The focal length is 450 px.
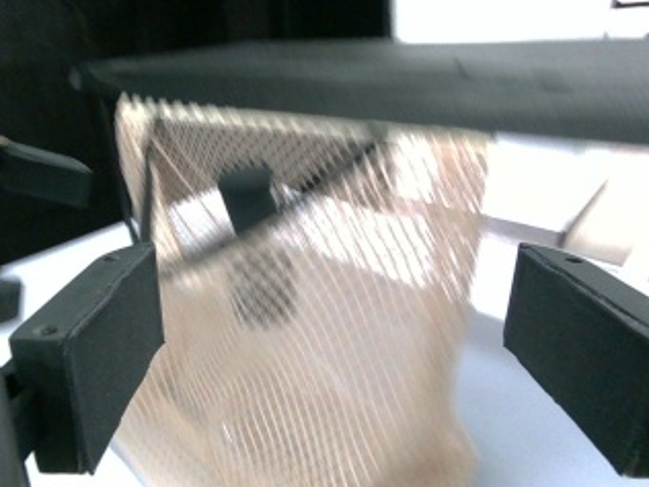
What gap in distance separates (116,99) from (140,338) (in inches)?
10.77

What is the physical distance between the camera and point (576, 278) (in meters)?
0.083

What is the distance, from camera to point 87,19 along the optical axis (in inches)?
43.33

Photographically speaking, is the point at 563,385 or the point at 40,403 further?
the point at 563,385

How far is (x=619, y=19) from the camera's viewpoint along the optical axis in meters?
1.453

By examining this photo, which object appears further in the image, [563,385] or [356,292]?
[356,292]

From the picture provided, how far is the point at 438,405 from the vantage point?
204mm

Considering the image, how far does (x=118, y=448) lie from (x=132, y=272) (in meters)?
0.257

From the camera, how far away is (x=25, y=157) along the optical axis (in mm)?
212

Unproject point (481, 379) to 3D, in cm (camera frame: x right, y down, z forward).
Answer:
(11.2, 9.7, 32.6)

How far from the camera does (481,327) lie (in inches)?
14.84

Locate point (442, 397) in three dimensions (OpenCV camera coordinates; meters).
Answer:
(0.053, 0.069, 0.203)

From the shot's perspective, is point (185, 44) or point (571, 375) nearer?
point (571, 375)

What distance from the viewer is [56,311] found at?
0.221 feet

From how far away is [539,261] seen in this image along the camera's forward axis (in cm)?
9.0

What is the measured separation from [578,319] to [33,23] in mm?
1308

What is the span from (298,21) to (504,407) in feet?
4.746
